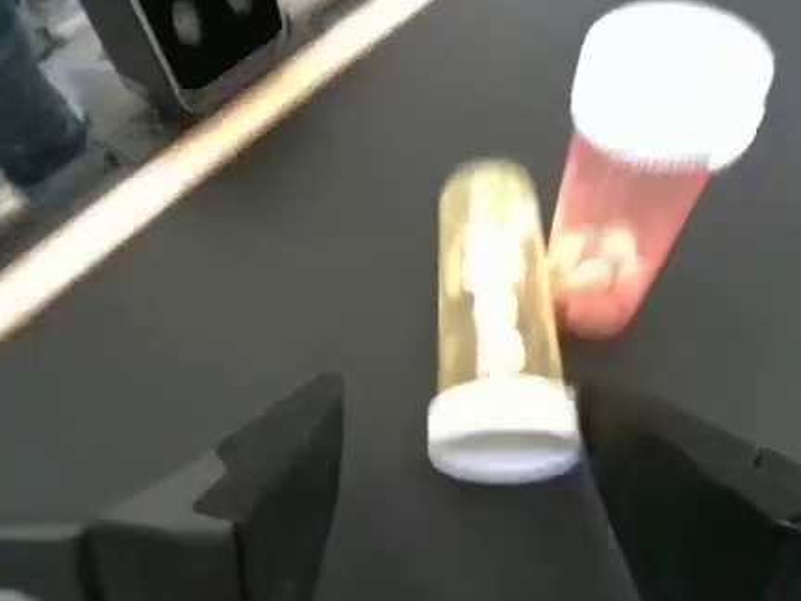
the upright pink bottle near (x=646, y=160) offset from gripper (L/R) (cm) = 2.7 to the right
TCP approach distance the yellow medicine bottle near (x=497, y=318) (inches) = 0.3
